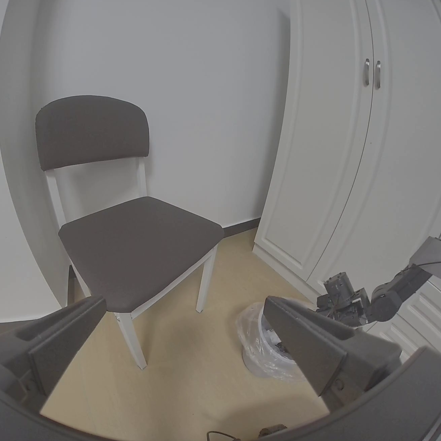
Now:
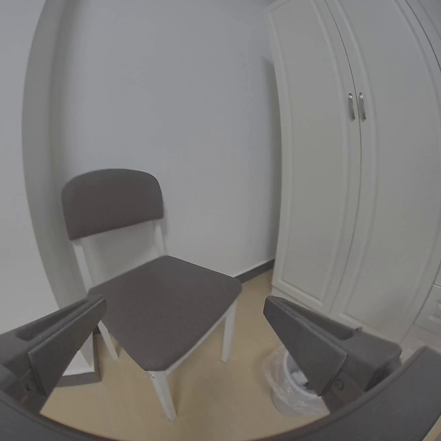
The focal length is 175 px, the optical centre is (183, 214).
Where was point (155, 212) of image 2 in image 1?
[140, 148]
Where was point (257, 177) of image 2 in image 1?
[254, 129]
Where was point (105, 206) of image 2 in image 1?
[83, 134]
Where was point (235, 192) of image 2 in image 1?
[229, 140]
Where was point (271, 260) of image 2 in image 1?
[257, 218]
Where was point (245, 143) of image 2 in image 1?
[247, 91]
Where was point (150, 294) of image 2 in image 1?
[126, 232]
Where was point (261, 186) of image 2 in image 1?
[258, 140]
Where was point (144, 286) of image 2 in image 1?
[120, 224]
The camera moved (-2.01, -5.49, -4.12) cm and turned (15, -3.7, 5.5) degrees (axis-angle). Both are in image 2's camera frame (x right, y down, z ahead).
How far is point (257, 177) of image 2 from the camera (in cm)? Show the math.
Match in image 1: (254, 129)
Lens distortion: too large to triangulate
Depth ≈ 105.1 cm
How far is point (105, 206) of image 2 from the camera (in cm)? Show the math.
Match in image 1: (83, 134)
Lens distortion: too large to triangulate
Depth ≈ 54.1 cm
